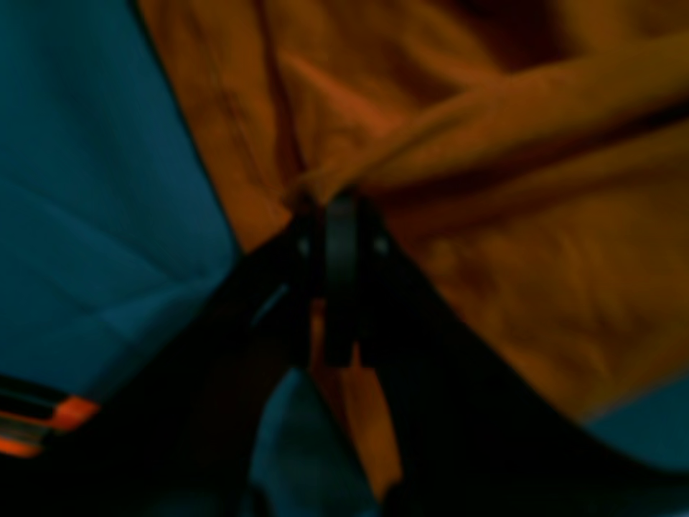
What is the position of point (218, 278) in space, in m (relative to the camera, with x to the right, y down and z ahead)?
(-0.053, 0.008, 0.162)

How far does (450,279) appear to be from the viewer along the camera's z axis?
15.0cm

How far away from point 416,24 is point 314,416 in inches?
6.32

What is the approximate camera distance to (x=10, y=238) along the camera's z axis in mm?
165

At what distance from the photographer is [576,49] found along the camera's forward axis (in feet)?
0.475

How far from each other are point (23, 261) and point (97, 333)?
0.046 m

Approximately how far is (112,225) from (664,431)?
24.1 centimetres

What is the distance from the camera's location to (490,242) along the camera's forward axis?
0.150 meters

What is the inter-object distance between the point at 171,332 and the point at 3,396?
0.071 m

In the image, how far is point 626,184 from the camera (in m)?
0.147

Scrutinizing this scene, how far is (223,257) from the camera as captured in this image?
16.2cm

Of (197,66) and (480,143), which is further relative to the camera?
(197,66)

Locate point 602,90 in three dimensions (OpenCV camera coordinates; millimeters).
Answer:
(87, -57, 133)

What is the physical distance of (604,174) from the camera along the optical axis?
144mm

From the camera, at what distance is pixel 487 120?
0.129 metres

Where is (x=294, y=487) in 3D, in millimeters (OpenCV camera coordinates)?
(-21, 97, 163)

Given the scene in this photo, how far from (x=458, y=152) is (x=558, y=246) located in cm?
5.7

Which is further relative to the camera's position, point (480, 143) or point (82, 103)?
point (82, 103)

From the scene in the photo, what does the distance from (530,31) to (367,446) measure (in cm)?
17.2

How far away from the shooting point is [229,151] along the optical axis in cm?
15.9
